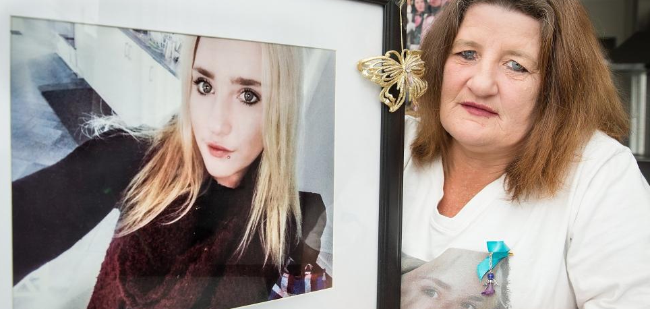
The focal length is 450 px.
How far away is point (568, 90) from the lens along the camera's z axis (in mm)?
785

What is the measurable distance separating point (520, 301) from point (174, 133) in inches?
24.7

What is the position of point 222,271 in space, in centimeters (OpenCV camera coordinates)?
(-13, 15, 58)

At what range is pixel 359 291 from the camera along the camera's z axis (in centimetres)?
70

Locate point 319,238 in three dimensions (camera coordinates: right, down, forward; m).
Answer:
(-0.01, 0.12, 0.65)

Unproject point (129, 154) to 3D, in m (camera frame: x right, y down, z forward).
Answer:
(-0.23, 0.00, 0.52)

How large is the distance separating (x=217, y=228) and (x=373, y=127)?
28cm

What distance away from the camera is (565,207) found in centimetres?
76

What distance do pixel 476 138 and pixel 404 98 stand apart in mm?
162

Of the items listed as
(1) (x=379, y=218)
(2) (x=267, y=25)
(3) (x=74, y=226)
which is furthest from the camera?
(1) (x=379, y=218)

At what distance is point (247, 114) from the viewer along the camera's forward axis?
583 millimetres

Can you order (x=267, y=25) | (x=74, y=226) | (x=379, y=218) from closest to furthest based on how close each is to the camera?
(x=74, y=226) < (x=267, y=25) < (x=379, y=218)

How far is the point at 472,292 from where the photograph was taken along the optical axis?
2.55ft

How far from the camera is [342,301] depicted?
2.25 feet

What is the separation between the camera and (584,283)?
0.72 m

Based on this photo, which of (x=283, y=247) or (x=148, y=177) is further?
(x=283, y=247)

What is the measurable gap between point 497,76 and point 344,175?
32cm

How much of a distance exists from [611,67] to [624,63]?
115 cm

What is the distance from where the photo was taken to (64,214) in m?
0.49

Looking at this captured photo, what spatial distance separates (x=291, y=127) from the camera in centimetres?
62

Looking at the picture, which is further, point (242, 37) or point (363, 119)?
point (363, 119)

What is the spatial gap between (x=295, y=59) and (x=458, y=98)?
1.06 ft
